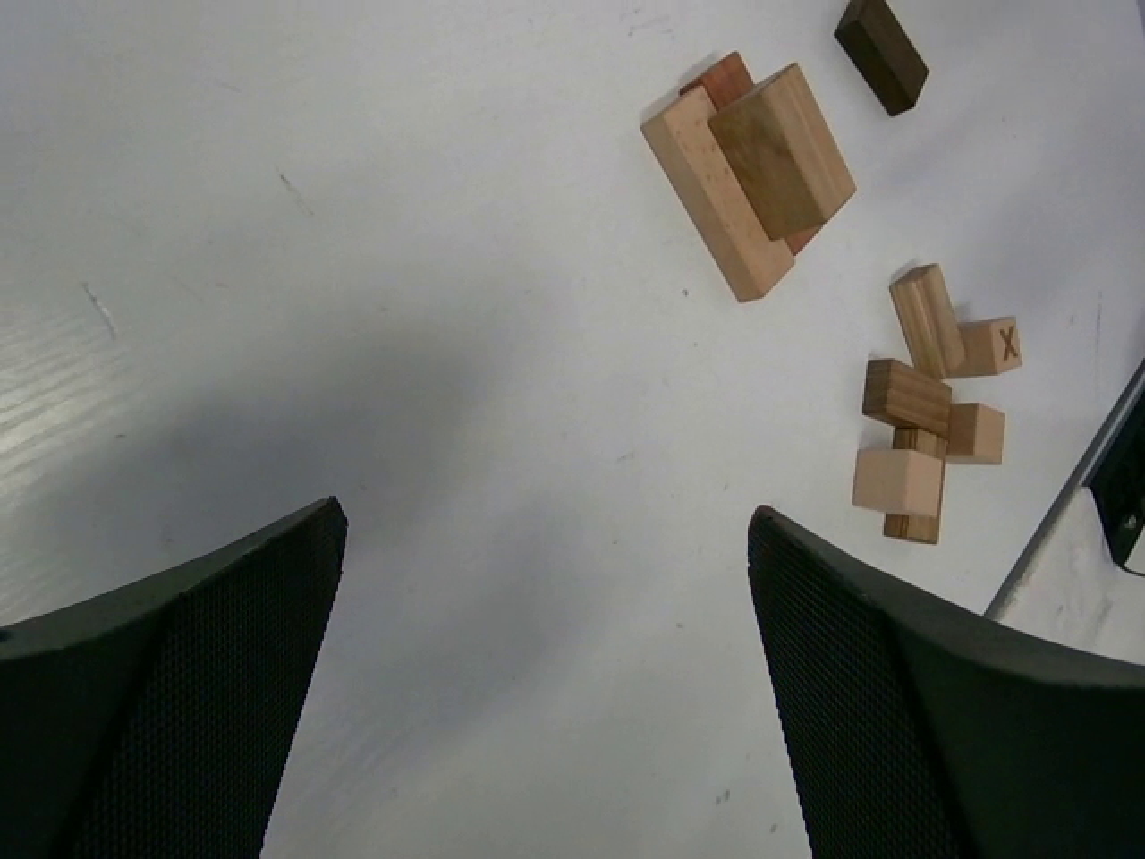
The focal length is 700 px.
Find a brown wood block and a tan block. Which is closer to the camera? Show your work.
Brown wood block: at (754, 260), depth ≈ 30.6 cm
Tan block: at (897, 482), depth ≈ 34.3 cm
Compare the depths: 30.6 < 34.3
Answer: brown wood block
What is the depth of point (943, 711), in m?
0.071
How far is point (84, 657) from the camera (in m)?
0.072
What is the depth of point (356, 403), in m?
0.225
